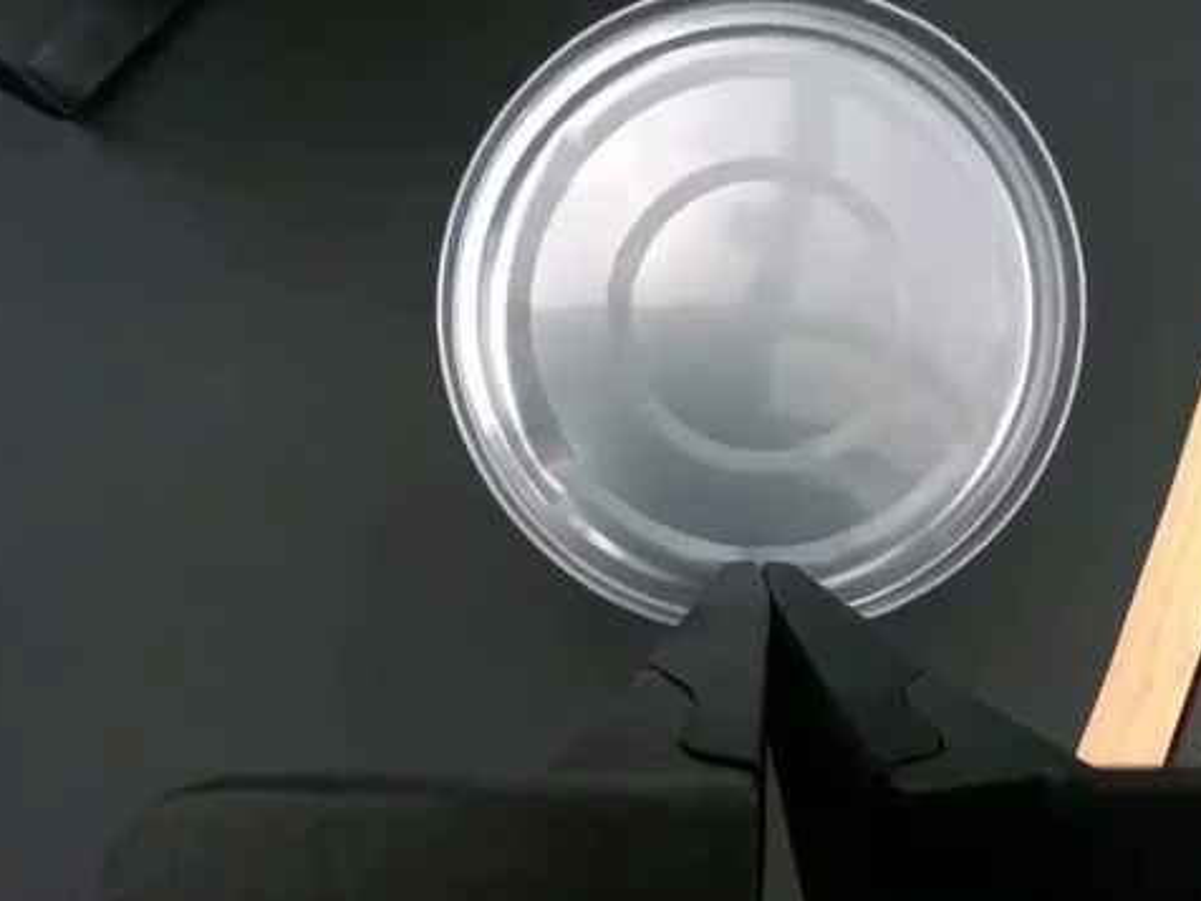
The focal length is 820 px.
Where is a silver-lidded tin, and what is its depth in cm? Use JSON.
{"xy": [760, 301], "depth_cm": 13.1}
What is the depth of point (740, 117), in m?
0.129
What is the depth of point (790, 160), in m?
0.129
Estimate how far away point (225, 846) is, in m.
0.035
